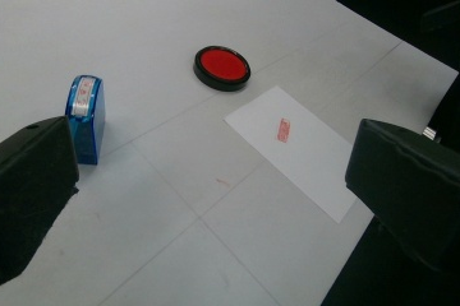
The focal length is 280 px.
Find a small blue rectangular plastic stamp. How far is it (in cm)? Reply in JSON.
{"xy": [84, 110], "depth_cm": 19.0}
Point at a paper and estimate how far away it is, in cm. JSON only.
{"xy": [299, 143], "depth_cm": 30.0}
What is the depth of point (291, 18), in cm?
46.6
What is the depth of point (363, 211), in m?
0.266
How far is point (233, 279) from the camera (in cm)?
20.2
